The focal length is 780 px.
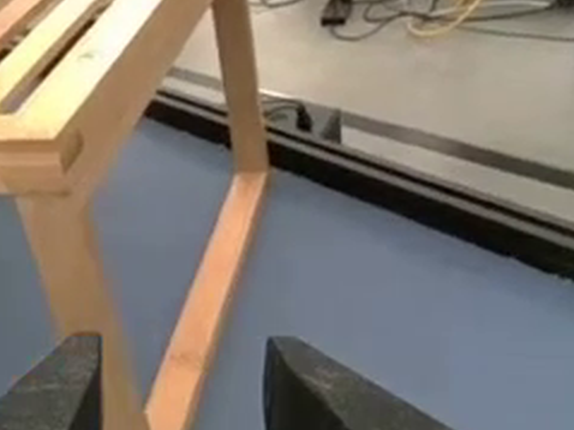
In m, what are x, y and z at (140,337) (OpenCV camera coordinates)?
(-0.075, 0.063, 0.390)

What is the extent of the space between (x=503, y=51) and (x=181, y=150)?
80.09 inches

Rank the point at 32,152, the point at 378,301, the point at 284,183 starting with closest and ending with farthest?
the point at 32,152, the point at 378,301, the point at 284,183

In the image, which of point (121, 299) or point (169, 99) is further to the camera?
point (169, 99)

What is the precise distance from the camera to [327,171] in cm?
49.2

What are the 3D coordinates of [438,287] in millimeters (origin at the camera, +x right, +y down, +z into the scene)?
(72, 36, 410)

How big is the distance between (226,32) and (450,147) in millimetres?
1602

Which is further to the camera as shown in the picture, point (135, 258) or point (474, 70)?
point (474, 70)

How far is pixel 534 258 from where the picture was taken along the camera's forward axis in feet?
1.371

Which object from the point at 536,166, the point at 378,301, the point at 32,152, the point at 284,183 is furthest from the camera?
the point at 536,166

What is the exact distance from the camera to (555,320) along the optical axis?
0.385 meters

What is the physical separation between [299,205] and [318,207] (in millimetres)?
12

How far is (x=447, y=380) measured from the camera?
1.167ft

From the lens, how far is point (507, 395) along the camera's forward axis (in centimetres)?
34.8

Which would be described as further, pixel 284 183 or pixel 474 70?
pixel 474 70

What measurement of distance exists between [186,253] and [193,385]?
119 millimetres

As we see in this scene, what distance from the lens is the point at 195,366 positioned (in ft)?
1.175

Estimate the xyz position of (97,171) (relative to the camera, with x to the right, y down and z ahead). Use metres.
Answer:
(-0.059, -0.014, 0.237)

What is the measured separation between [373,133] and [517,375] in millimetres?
1747

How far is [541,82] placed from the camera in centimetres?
224.3

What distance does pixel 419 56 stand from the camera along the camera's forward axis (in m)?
2.457

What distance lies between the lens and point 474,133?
6.683ft

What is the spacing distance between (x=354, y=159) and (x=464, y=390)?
178mm
